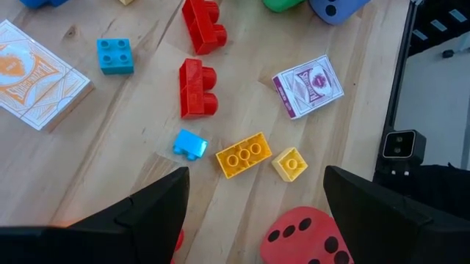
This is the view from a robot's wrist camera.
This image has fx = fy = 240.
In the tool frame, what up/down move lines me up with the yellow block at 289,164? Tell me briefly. It's 8.7 centimeters down in the gripper's frame.
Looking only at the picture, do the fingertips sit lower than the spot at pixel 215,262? No.
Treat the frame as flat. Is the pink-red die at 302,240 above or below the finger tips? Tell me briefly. The pink-red die at 302,240 appears below the finger tips in the frame.
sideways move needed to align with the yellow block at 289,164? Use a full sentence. Laterally, the yellow block at 289,164 lies away from the gripper tips by 5.7 centimeters right.
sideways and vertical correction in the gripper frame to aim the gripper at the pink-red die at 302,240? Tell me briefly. Go 5.6 centimeters right and 12.8 centimeters down.
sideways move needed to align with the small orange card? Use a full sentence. Laterally, the small orange card lies away from the gripper tips by 19.6 centimeters left.
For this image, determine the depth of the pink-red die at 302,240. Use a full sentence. The z-distance from the camera to the pink-red die at 302,240 is 24.0 centimeters.
